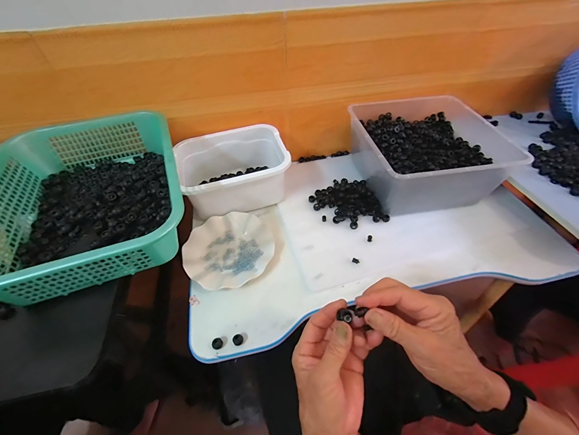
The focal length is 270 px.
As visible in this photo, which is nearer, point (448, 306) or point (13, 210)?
point (448, 306)

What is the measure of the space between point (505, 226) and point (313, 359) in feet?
1.903

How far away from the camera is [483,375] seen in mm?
258

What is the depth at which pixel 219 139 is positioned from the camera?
0.654 m

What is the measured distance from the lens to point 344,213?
0.616 meters

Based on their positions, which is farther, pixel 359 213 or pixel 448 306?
pixel 359 213

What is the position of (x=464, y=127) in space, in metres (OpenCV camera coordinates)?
(0.451, -0.230, 0.688)

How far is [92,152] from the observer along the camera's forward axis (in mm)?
598

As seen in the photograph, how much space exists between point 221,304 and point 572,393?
4.123 feet

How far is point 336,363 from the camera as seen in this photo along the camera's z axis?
0.880 ft

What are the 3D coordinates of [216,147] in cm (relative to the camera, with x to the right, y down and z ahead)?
(-18.5, -17.5, 67.3)

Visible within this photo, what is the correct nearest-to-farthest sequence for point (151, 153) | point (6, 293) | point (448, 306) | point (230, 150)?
point (448, 306)
point (6, 293)
point (151, 153)
point (230, 150)

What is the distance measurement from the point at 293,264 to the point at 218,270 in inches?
5.89

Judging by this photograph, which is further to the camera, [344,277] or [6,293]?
[344,277]

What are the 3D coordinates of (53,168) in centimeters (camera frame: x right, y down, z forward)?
(-50.1, -10.4, 56.7)

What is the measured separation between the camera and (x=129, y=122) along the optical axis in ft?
1.915

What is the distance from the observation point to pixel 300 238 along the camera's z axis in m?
0.581

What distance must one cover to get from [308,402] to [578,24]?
1.071 m

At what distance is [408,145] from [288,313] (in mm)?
502

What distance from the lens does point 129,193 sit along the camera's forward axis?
1.639ft

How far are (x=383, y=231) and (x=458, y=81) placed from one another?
596 mm

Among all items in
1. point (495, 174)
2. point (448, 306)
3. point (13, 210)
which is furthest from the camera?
point (495, 174)

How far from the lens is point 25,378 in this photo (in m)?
0.344
